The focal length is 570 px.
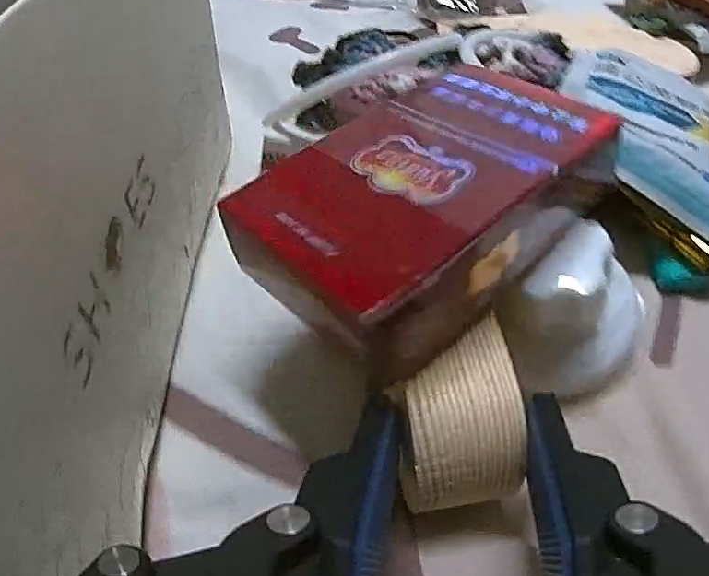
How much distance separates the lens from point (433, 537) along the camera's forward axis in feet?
0.406

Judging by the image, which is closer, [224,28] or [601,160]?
[601,160]

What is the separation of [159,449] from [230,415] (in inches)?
0.92

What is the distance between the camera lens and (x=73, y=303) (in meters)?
0.108

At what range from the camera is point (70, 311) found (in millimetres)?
107

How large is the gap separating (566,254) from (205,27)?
14.8 cm

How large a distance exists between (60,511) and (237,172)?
6.13 inches

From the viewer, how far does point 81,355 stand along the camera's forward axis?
0.362 ft

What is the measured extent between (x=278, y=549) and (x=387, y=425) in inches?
1.57

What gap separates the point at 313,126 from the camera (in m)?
0.190

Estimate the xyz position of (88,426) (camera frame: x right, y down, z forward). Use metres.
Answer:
(-0.058, 0.029, 0.110)

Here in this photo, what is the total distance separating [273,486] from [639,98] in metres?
0.173

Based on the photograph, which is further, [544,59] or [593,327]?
[544,59]

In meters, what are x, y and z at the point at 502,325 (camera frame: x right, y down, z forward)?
(0.037, 0.010, 0.139)

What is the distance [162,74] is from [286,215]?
0.237 ft

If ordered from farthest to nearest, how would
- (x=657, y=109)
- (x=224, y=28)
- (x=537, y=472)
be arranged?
(x=224, y=28), (x=657, y=109), (x=537, y=472)

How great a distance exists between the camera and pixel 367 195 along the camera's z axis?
115 mm

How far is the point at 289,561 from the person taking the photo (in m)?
0.074

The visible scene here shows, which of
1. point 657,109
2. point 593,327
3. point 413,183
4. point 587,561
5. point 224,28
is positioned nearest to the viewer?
point 587,561

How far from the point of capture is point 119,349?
0.426 feet

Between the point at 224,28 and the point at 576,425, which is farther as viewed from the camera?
the point at 224,28

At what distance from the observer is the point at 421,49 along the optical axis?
0.554ft

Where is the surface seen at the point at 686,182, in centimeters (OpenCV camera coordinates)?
(10.1, -3.2, 15.1)
